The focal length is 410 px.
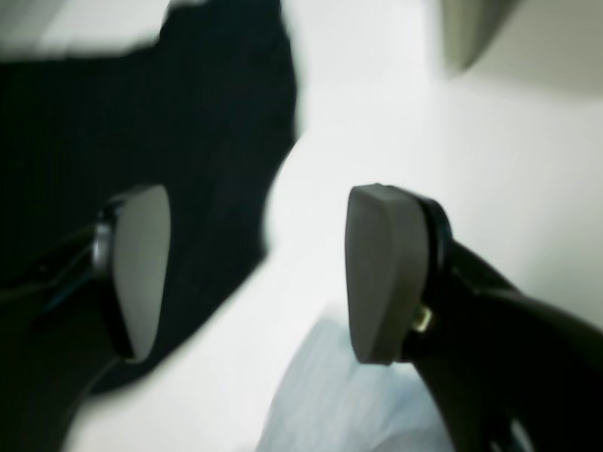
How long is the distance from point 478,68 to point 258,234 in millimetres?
209

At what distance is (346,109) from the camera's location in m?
0.339

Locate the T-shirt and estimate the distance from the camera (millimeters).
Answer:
(343, 426), 267 millimeters

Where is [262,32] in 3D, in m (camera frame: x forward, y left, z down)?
(0.385, 0.038, -0.182)

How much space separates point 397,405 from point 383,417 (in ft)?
0.037

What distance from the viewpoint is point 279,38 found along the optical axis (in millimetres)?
378

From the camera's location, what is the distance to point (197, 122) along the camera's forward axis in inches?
14.68

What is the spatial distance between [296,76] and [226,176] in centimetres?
10.7

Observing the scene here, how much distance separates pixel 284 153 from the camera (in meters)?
0.340

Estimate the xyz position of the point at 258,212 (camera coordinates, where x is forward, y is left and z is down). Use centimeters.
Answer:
(33.0, 3.6, -1.1)

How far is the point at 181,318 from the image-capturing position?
31.8 cm

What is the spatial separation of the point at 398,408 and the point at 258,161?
214mm

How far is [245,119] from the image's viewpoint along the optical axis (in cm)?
36.0

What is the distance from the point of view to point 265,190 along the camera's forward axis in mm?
334

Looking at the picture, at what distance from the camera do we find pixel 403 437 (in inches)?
10.12

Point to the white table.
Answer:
(572, 187)

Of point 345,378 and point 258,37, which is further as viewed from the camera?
point 258,37
